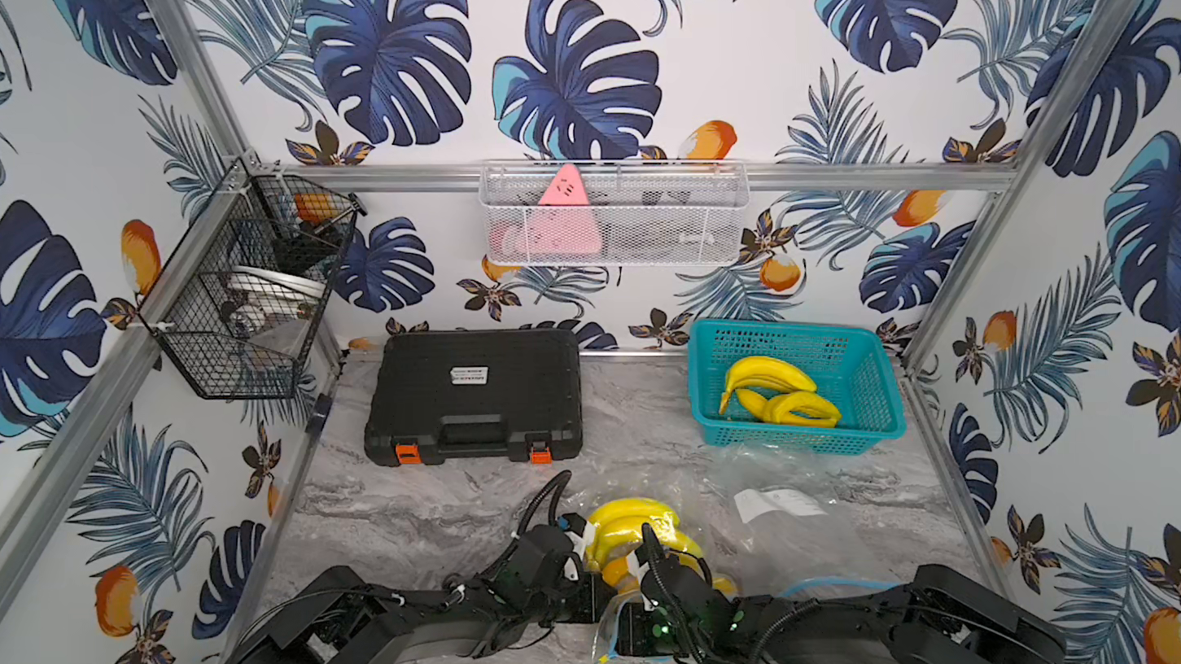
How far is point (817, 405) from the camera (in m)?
1.072
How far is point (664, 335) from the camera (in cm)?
125.8
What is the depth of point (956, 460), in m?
1.141
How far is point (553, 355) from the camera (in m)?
1.162
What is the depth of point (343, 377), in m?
1.226
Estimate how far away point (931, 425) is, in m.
1.191
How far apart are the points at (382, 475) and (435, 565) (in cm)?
20.5
